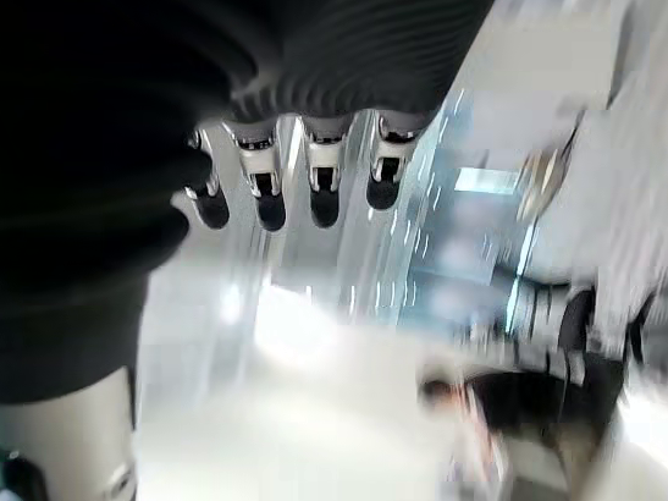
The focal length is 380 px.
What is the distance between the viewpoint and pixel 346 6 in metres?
0.059

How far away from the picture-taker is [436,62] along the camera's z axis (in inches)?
2.98

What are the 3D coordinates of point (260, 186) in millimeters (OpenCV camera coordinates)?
(-32, -28, 169)

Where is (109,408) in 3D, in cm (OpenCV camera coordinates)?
(-3.6, 2.5, 6.0)

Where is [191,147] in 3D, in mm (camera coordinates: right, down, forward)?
(-21, -15, 57)

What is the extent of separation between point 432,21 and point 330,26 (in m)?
0.017

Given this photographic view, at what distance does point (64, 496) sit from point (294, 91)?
79 millimetres

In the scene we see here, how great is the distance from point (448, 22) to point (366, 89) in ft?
0.064

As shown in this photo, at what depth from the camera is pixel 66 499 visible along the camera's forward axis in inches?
2.31

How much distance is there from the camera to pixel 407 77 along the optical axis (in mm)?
79

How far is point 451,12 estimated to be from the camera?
0.064m

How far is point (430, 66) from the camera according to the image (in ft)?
0.251

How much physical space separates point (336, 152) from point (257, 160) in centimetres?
3.5

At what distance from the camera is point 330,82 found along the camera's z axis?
7.5 cm

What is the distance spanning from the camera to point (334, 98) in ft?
0.264

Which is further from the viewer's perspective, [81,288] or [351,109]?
[351,109]

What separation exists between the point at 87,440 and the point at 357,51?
7.8 cm

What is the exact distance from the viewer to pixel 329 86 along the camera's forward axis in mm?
76

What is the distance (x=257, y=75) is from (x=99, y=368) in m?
0.052
